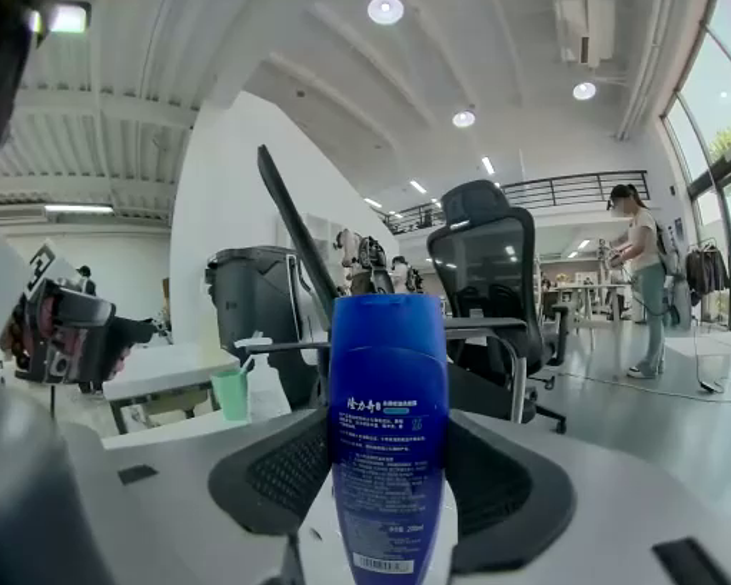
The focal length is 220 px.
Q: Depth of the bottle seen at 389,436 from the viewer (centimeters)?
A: 6.7 cm.
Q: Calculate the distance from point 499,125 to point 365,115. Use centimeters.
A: Estimated: 348.8 cm.
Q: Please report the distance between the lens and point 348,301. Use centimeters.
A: Point 348,301 sits about 8.3 cm away.
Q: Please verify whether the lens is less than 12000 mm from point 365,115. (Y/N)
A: Y.
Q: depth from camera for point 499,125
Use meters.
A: Around 4.055 m.
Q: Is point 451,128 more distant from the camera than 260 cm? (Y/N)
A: Y.
